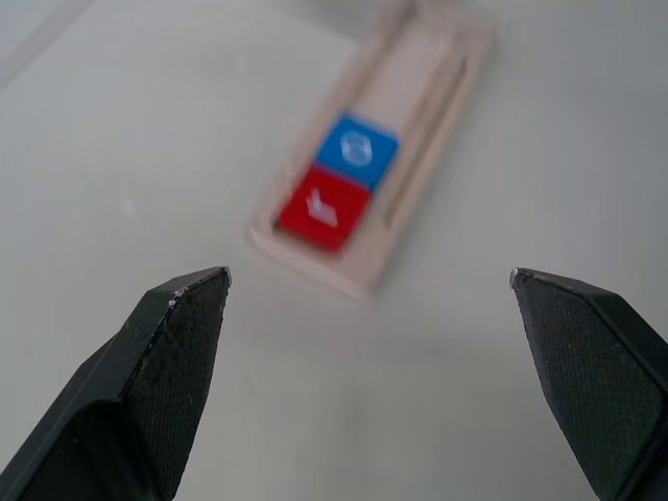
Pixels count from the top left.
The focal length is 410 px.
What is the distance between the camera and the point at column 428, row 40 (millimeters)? 213 millimeters
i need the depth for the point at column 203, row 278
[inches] 3.3 inches
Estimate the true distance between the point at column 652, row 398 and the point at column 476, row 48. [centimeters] 20.1 centimeters
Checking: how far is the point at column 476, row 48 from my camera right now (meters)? 0.211 meters
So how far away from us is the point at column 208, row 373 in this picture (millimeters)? 86 millimeters
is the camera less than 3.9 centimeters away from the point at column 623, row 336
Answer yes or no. no
